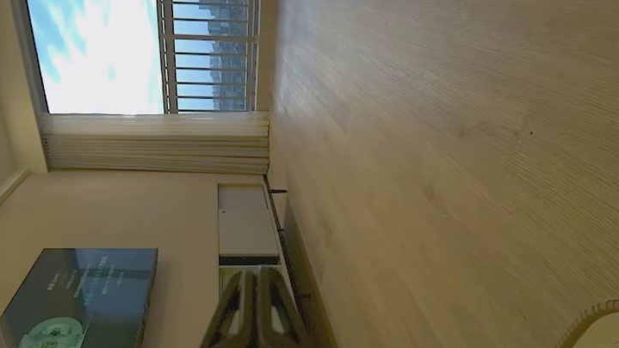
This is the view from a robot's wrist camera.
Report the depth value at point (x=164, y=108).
13.8 feet
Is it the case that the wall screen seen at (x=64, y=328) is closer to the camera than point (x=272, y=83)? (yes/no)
yes
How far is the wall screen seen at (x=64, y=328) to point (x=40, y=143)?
8.0 feet
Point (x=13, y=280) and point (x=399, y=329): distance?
7.7 feet
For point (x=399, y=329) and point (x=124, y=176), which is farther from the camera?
point (x=124, y=176)
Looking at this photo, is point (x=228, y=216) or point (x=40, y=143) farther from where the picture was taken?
point (x=40, y=143)
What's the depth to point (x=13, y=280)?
7.6 feet
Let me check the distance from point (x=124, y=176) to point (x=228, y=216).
5.8 feet
